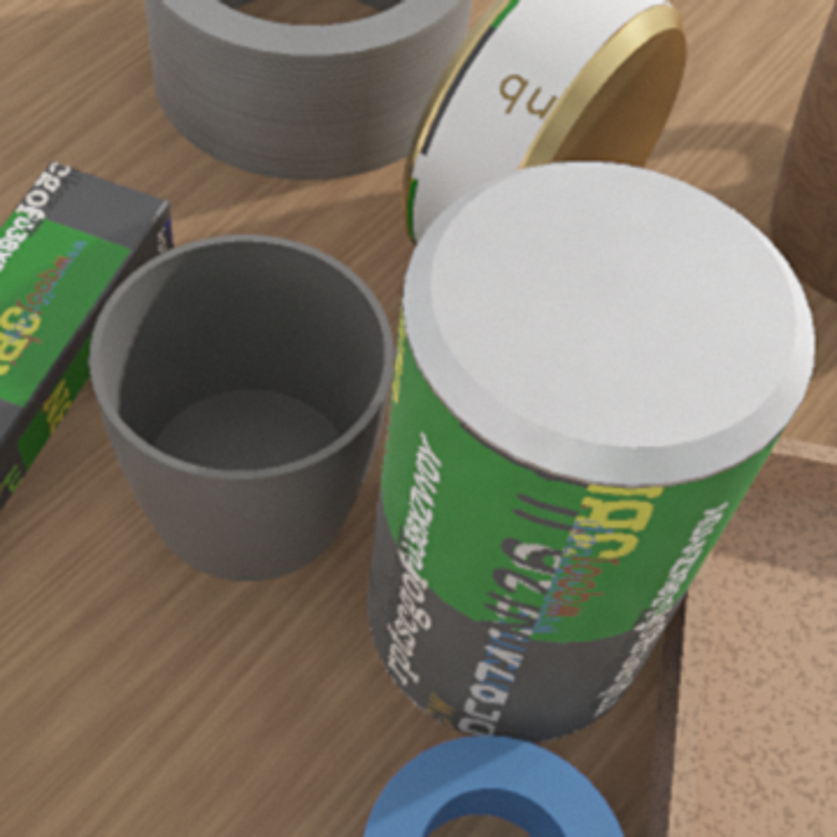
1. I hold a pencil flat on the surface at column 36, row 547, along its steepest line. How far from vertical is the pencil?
About 90°
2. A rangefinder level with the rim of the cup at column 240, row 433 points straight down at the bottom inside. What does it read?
About 2 in
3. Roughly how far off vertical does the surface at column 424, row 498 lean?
About 0°
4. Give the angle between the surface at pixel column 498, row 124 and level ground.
About 48°
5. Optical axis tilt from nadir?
About 34°
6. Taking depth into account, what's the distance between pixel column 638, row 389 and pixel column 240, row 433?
About 6 in
